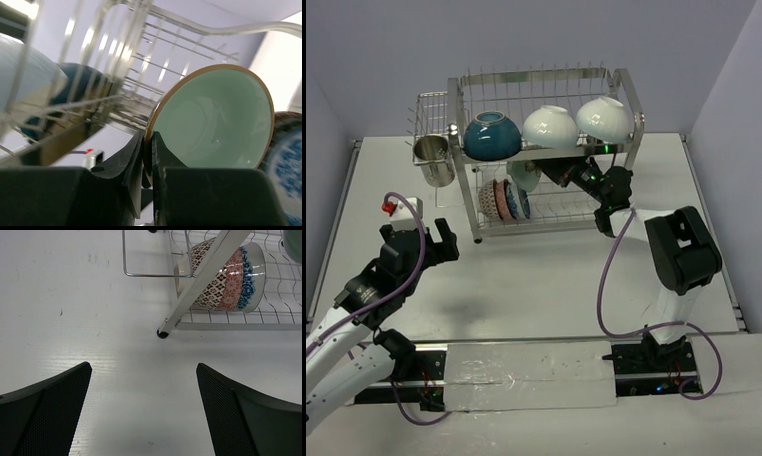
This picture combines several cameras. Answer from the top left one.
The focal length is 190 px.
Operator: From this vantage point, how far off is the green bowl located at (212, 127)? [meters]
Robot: The green bowl located at (212, 127) sits about 0.19 m away.
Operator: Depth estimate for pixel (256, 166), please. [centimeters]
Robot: Around 18 cm.
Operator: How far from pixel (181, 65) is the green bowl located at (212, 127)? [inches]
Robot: That's roughly 23 in.
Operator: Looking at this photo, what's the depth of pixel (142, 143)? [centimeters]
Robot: Around 12 cm.
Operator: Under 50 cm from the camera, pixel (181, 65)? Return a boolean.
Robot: False
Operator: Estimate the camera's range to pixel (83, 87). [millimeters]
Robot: It's roughly 187 mm from the lens.
